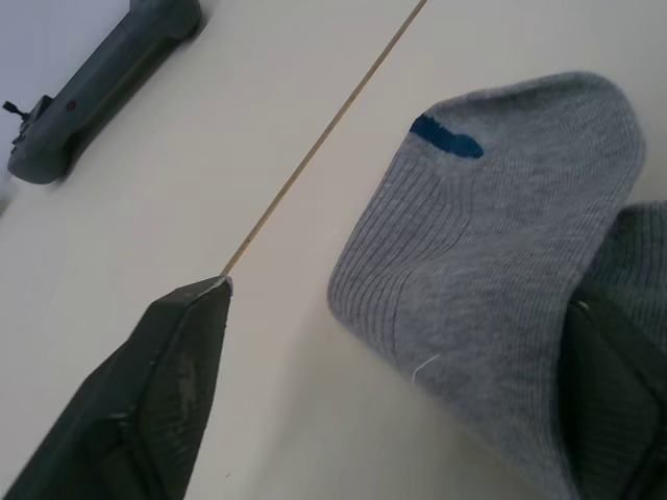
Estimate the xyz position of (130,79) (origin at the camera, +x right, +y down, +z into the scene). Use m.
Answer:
(-0.172, -0.144, 0.350)

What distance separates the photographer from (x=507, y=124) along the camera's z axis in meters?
0.12

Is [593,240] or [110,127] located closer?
[593,240]

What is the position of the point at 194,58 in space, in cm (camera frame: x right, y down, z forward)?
(-11.0, -15.1, 32.7)

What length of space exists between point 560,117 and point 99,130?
38.4 cm

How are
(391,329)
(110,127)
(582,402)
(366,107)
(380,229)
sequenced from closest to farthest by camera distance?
(582,402) < (391,329) < (380,229) < (366,107) < (110,127)

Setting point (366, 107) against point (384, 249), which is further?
point (366, 107)

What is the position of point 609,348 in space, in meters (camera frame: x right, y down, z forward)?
(0.044, 0.016, 0.064)

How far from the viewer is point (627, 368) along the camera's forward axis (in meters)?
0.06

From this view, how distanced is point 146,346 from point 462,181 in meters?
0.10

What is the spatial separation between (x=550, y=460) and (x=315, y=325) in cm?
8.7

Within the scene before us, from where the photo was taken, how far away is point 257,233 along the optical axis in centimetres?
19.3

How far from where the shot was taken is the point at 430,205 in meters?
0.12

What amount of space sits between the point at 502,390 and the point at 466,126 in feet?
0.28

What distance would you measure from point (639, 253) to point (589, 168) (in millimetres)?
26

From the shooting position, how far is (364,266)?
0.12 metres

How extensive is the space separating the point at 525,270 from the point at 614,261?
0.078 feet

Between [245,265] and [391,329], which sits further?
[245,265]

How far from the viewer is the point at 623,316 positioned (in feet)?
0.22

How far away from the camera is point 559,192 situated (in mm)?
102

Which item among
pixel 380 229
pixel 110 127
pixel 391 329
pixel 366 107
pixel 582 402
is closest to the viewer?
pixel 582 402

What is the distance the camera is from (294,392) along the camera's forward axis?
136 millimetres

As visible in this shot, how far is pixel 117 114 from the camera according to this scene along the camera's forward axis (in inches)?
14.61
